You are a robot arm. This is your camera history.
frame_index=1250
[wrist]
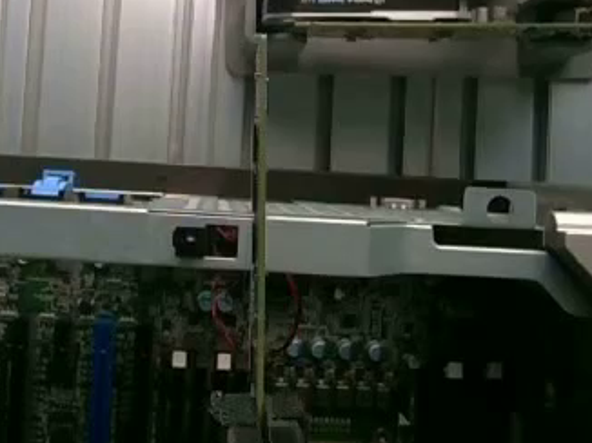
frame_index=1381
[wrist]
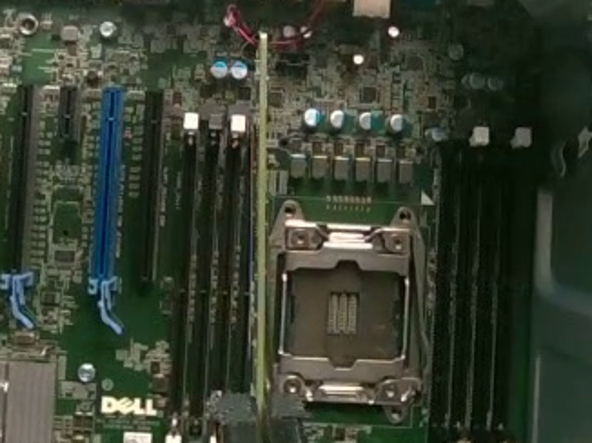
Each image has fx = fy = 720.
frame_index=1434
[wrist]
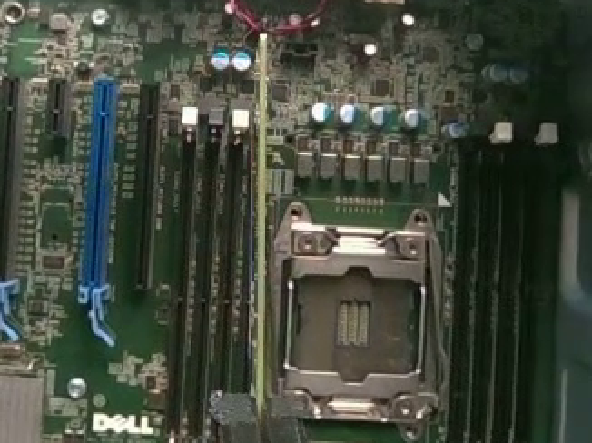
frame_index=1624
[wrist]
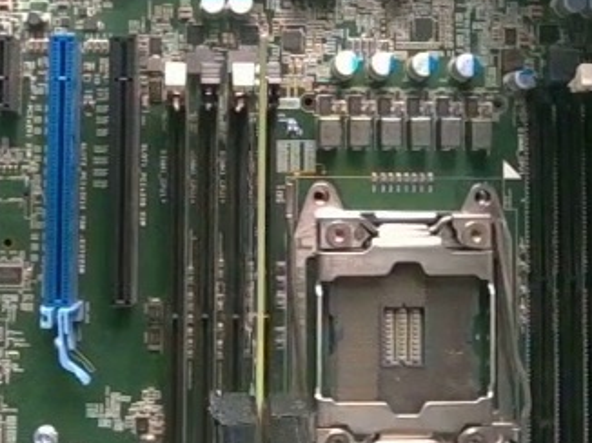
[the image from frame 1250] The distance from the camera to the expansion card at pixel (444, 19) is 0.312m.
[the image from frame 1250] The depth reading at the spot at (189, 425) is 0.369m.
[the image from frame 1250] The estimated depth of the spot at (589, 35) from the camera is 0.345m.
